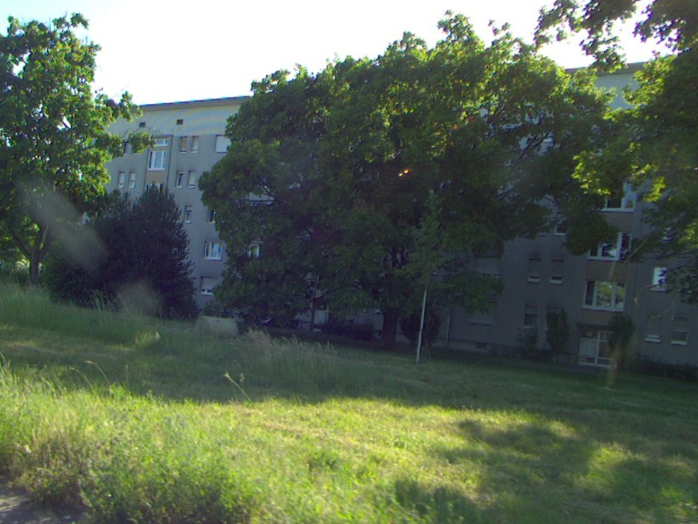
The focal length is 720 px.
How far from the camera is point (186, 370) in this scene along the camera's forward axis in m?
12.4

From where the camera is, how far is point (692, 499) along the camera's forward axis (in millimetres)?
6670

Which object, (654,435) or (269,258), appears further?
(269,258)

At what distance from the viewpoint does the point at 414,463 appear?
6.77 metres

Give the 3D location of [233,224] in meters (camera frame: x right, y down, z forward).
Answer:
(-4.94, -1.53, 30.39)

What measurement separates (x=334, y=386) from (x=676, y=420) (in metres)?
6.47

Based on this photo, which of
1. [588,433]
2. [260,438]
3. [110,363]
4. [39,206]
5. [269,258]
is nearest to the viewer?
[260,438]

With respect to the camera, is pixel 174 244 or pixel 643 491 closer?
pixel 643 491

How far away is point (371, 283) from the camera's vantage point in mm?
31466

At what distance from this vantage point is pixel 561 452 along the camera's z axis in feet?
28.4

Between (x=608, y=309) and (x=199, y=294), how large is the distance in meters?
28.1

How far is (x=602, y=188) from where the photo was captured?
12759 millimetres

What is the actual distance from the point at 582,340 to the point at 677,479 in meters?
37.1

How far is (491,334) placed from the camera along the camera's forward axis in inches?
1792

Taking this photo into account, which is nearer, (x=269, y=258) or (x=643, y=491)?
(x=643, y=491)

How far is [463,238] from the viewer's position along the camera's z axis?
30356 mm

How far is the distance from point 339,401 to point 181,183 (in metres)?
50.7

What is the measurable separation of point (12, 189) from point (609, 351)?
32807 millimetres

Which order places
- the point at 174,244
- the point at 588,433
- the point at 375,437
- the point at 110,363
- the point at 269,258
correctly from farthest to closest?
the point at 174,244, the point at 269,258, the point at 110,363, the point at 588,433, the point at 375,437

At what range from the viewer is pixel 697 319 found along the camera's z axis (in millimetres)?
41376

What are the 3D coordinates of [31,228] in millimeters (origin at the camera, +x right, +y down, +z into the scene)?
(-11953, -1274, 25784)

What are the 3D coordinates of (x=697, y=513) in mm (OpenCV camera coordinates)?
(2771, 1973, 6315)

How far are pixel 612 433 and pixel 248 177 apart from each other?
20.4 metres
